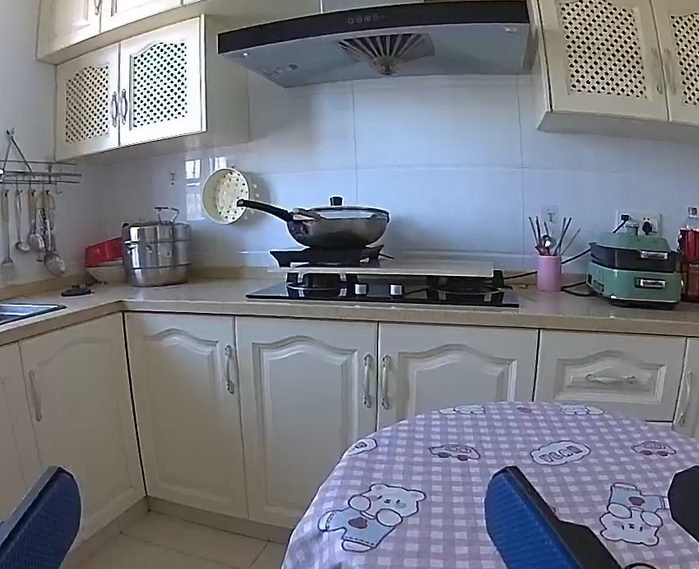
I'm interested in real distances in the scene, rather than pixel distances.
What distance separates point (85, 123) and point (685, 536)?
2178mm

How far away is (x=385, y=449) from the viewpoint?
2.186 feet

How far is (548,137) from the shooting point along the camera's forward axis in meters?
1.65

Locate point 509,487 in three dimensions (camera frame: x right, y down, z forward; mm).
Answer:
(38, 45, 105)

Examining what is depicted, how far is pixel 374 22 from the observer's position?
4.164ft

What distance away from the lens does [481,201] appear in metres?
1.74

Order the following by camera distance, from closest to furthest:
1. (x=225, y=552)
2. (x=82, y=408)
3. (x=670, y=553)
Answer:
(x=670, y=553) → (x=82, y=408) → (x=225, y=552)

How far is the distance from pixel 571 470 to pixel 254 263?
5.242ft

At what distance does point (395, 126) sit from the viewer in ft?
5.89

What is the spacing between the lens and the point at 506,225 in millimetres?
1725

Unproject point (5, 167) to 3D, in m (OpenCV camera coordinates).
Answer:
(-1.287, -0.482, 1.583)

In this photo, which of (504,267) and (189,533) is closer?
(189,533)

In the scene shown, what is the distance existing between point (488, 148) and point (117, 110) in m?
1.38

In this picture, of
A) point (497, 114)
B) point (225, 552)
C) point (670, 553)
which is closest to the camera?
point (670, 553)

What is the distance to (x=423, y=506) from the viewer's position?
517mm

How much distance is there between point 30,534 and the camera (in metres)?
0.08

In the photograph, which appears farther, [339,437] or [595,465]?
[339,437]

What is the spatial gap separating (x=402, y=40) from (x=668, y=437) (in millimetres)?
1266

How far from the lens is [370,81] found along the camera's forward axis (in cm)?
179.7

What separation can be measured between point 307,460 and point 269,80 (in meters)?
1.33

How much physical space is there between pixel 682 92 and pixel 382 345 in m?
1.20

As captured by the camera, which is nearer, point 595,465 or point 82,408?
point 595,465

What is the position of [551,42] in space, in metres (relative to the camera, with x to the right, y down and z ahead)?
(0.619, -0.723, 1.314)
